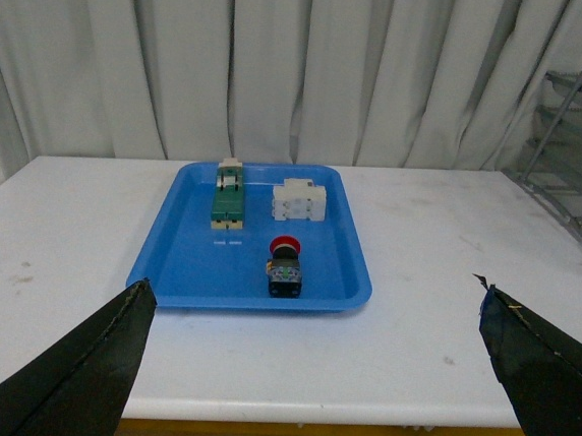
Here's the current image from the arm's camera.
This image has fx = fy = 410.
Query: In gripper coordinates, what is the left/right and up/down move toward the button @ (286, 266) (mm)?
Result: Go 4mm to the right and 224mm down.
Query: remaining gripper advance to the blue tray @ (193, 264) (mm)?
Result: Around 318mm forward.
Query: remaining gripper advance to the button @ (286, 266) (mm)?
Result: Around 280mm forward.
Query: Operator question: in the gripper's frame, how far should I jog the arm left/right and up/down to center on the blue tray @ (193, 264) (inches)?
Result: You'd move 4.3in to the left and 10.0in down.
